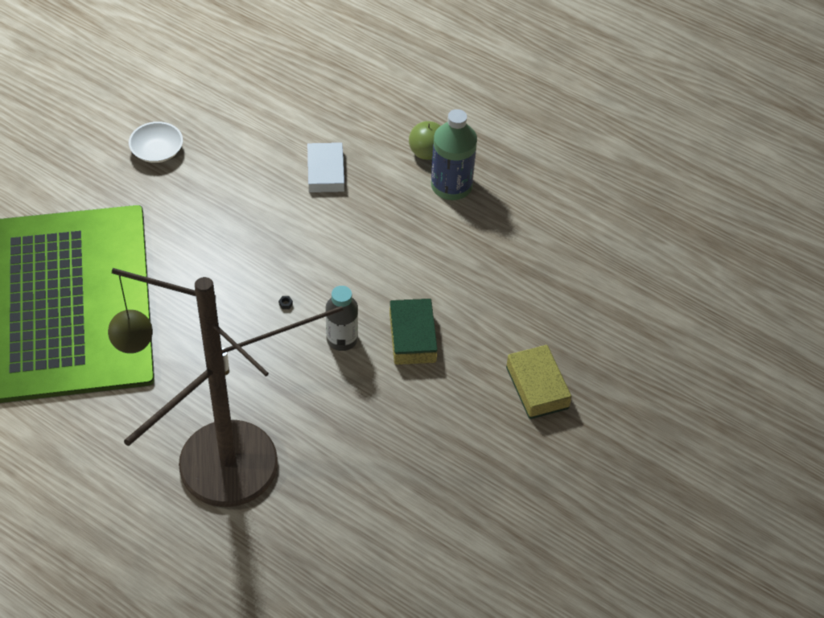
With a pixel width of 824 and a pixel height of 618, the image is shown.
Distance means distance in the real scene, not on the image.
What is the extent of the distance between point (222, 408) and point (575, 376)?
0.563 meters

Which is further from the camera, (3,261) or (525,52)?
(525,52)

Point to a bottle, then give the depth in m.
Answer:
(343, 321), 2.077 m

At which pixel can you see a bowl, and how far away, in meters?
(155, 142), 2.380 meters

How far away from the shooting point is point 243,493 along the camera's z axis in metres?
1.967

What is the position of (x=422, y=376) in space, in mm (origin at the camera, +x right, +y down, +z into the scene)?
(15, 102, 2114)

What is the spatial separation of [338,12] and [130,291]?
2.417 feet

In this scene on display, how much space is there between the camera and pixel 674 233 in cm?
230.2

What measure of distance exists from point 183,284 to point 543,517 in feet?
2.226

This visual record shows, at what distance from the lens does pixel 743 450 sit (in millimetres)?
2055

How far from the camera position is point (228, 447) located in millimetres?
1952

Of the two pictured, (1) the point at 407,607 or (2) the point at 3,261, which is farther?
(2) the point at 3,261

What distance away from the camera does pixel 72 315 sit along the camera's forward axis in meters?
2.145

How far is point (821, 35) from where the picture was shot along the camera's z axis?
2607mm

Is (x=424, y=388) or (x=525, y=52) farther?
(x=525, y=52)

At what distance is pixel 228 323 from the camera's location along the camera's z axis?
216.1 cm

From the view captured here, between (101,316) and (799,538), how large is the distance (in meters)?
1.082

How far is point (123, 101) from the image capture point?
2.440 m

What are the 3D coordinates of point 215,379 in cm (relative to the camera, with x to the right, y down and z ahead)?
(-25.5, 9.1, 181.5)
